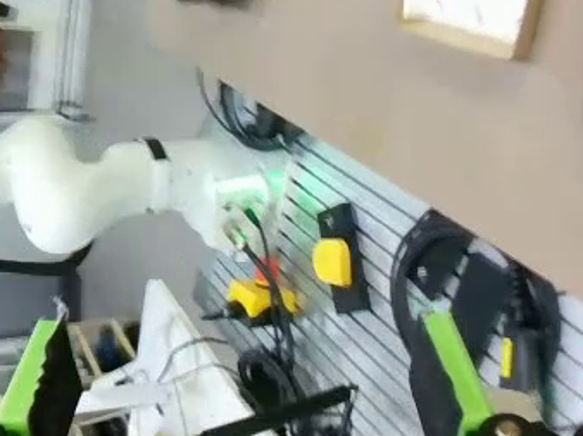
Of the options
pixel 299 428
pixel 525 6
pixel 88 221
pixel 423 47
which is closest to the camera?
pixel 525 6

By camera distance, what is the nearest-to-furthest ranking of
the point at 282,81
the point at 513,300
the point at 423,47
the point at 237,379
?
1. the point at 423,47
2. the point at 513,300
3. the point at 282,81
4. the point at 237,379

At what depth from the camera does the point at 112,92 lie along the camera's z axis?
3.711 m

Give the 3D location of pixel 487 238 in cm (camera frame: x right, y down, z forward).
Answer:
(15.7, 1.8, 48.7)

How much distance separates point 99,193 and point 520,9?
0.618m

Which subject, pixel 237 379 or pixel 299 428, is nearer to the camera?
pixel 299 428

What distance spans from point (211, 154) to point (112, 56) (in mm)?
3020

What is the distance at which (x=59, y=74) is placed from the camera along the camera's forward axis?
410.7 centimetres

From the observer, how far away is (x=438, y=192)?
52.8cm

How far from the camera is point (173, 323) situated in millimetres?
1197

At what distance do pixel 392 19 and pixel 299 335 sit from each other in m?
0.555

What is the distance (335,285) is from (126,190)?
327 mm

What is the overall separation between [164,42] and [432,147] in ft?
1.919

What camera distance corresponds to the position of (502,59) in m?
0.456

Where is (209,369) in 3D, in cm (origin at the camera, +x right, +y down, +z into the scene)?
(-14.3, 27.4, 109.4)

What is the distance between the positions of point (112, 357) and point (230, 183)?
9.554 ft

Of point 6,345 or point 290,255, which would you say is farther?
point 6,345

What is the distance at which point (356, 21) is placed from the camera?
59.2cm

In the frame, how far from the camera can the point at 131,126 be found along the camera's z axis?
137.27 inches

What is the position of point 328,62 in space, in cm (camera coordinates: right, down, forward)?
(4.0, -16.0, 63.4)

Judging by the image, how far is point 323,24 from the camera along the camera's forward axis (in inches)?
24.99

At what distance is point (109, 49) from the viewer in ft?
12.282
